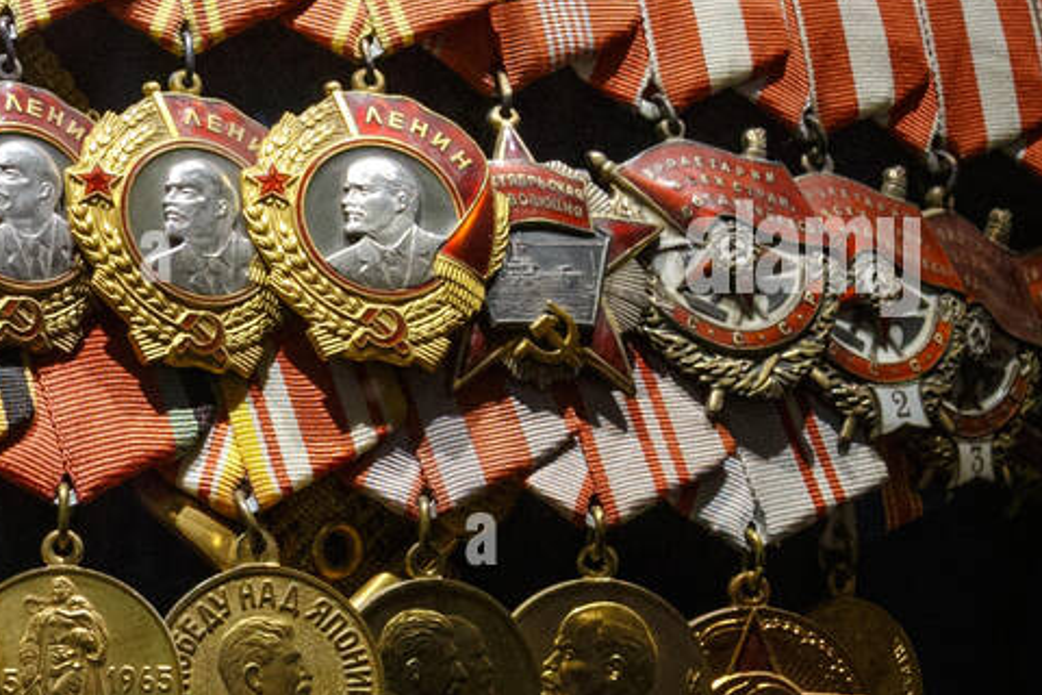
The surface at (159,378) is how far from the camera? Tell me briefly. -> Estimated at 64.9 cm.
please estimate depth for the gold medal with wreath at (176,231)
Tell me briefly. -> Roughly 64.6 cm from the viewpoint.
Distance of the gold plaque badge at (74,683) from the lens? Tell me briefly. -> Roughly 64.1 cm from the viewpoint.
